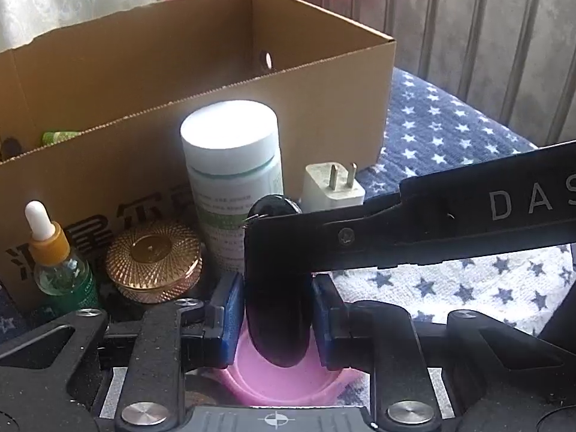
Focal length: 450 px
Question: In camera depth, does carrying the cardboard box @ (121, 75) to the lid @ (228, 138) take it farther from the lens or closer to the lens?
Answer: closer

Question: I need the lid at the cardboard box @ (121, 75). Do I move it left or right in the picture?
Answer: left

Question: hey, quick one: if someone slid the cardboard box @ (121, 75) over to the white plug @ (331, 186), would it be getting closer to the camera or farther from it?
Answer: closer

